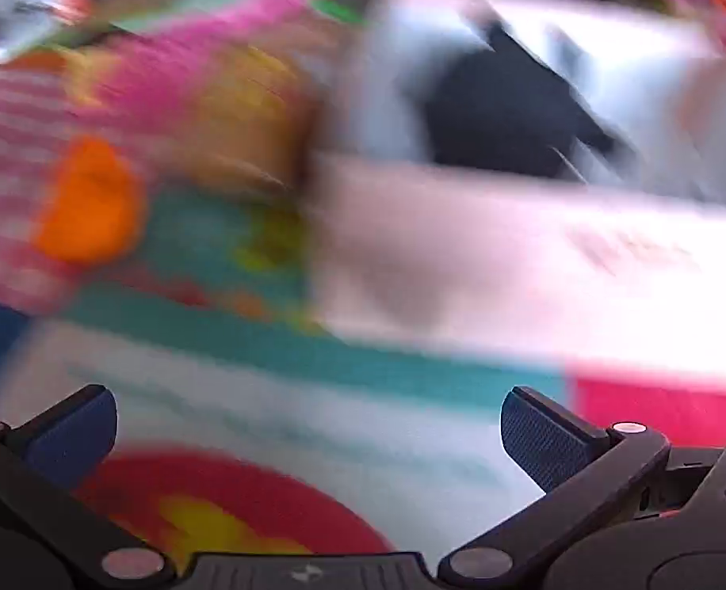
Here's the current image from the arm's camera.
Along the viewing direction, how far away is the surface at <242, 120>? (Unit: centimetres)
23.5 centimetres.
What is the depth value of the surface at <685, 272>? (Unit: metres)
0.165 metres.
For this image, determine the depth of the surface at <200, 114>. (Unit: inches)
9.4 inches.
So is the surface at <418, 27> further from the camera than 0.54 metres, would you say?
No.
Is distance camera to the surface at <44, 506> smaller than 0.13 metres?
Yes.
